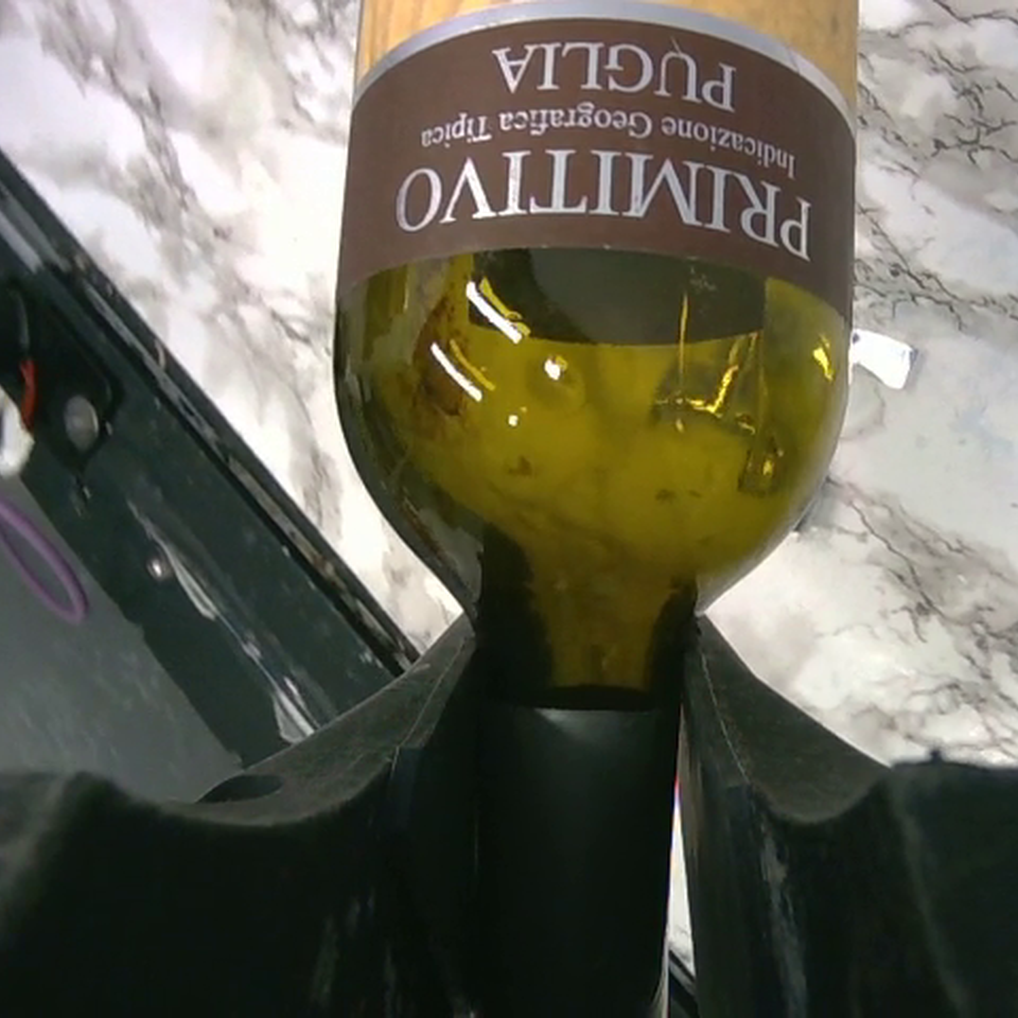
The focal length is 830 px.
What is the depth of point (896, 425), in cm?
30.3
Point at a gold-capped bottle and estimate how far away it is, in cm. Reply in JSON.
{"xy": [599, 227], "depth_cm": 8.9}
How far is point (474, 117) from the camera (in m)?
0.091
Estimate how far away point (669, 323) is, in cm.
9.3
